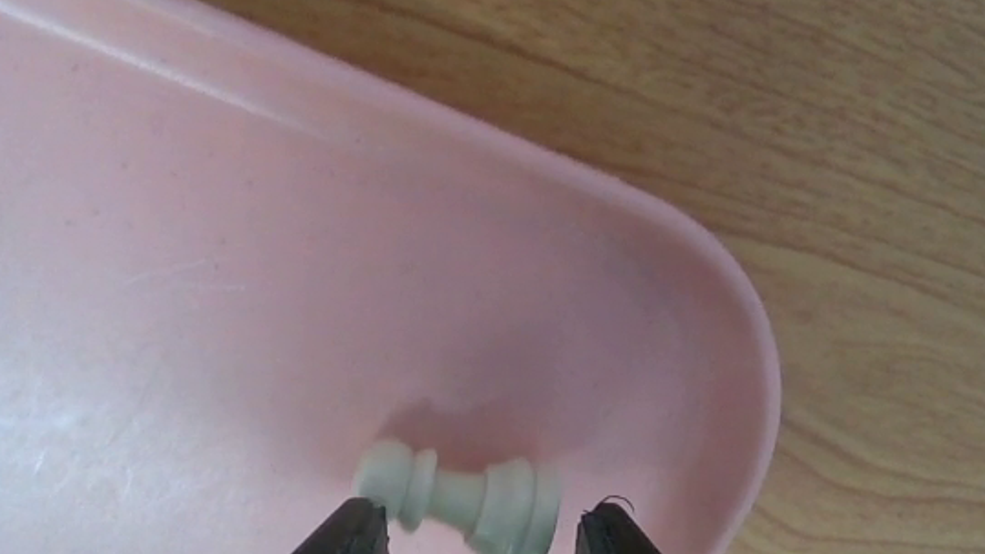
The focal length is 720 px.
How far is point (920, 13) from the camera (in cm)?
9.9
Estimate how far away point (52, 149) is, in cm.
8.6
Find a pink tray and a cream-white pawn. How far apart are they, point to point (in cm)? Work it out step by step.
Pink tray: at (201, 258), depth ≈ 9.3 cm
Cream-white pawn: at (503, 509), depth ≈ 9.9 cm
Gap across the image ≈ 5.2 cm
Depth gap = 9.9 − 9.3 = 0.6 cm
Straight-line distance = √(gap across the image² + depth gap²) = √(5.2² + 0.6²) = 5.2 cm
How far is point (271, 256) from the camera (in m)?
0.094
